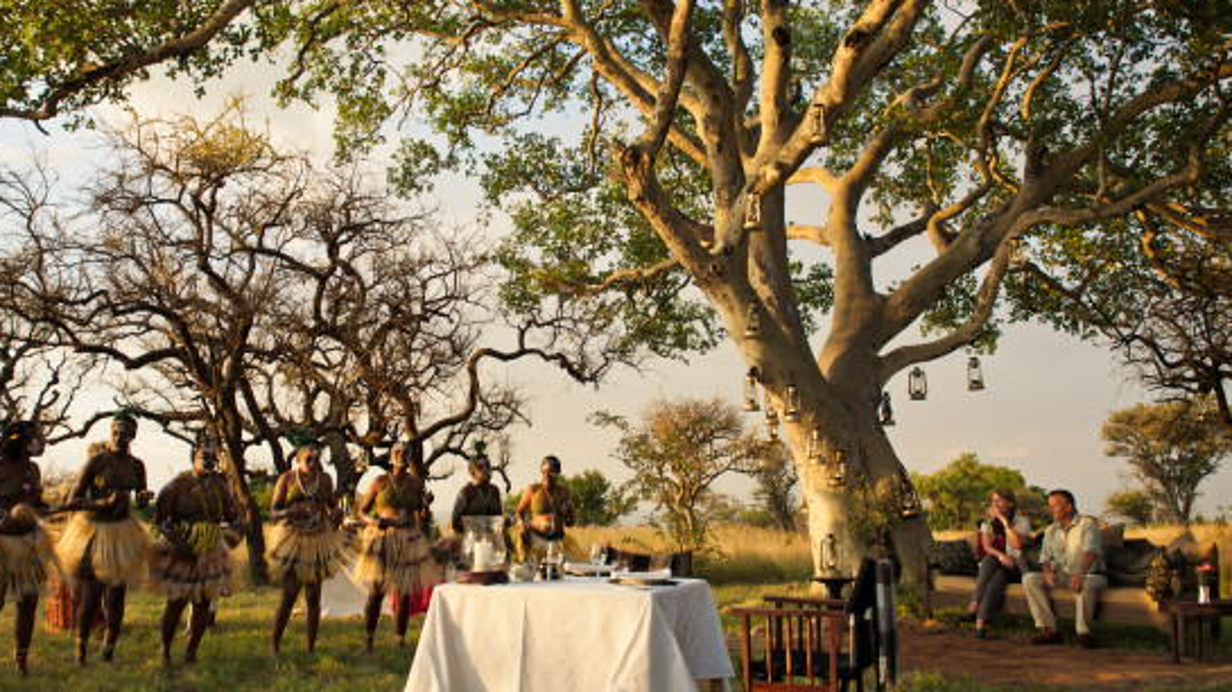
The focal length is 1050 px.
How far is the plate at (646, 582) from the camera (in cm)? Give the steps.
Edge pixels: (611, 581), (675, 583)
Actual span ≈ 38.2 cm
Span in pixels = √((675 - 611)² + (583 - 581)²) = 64 px
Depth = focal length × actual span / span in pixels = 1050 × 38.2 / 64 = 626.7 cm
